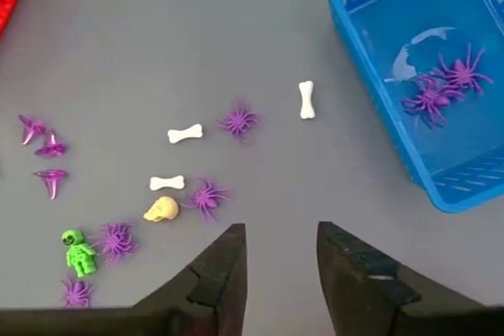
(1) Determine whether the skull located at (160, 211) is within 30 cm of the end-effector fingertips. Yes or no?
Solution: Yes.
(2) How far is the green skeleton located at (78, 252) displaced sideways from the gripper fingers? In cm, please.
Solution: left by 13.3
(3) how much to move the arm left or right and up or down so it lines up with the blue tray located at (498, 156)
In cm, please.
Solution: right by 13.3, then up by 0.3
